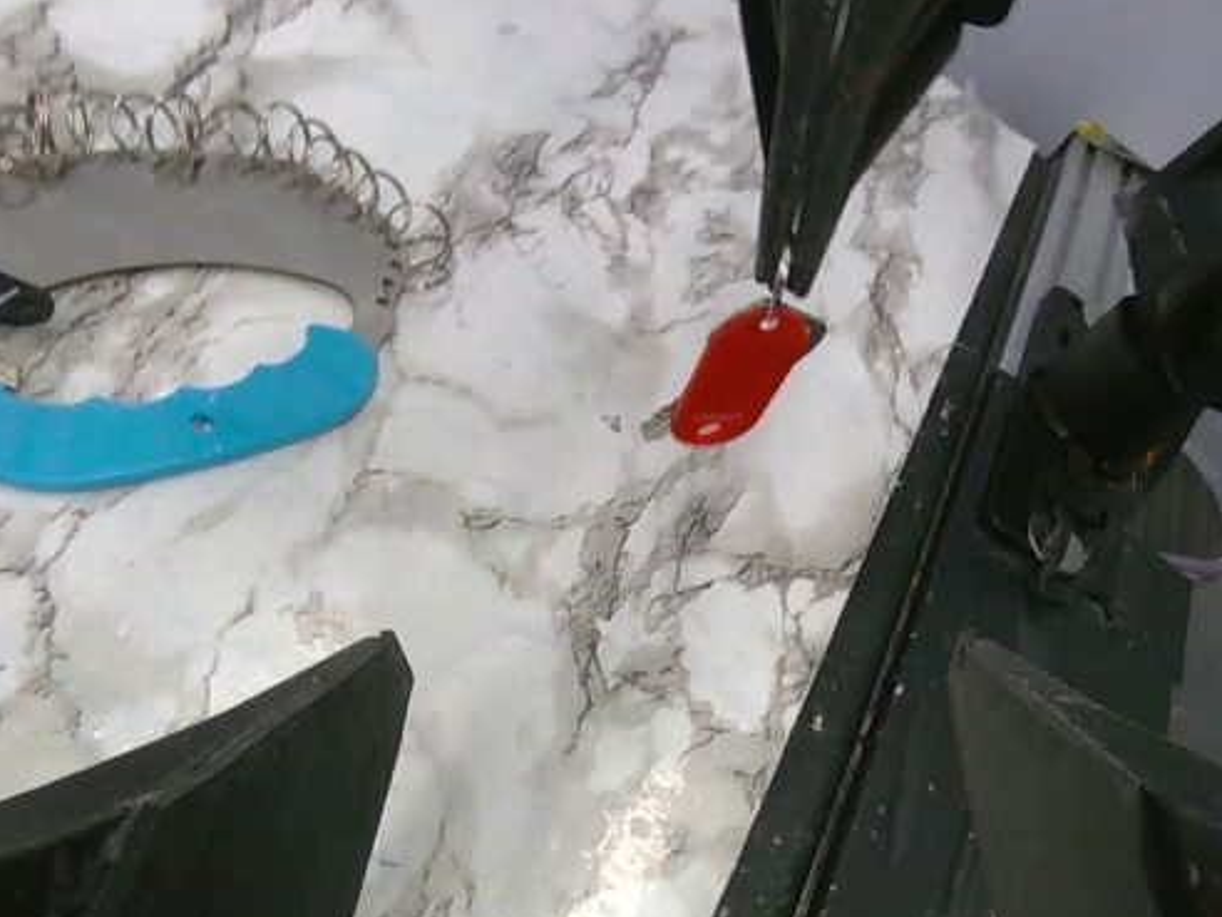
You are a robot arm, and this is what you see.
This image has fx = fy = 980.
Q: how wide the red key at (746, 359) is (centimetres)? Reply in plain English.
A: 1.8 cm, roughly.
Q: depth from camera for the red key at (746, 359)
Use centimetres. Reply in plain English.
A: That's 20.7 cm.
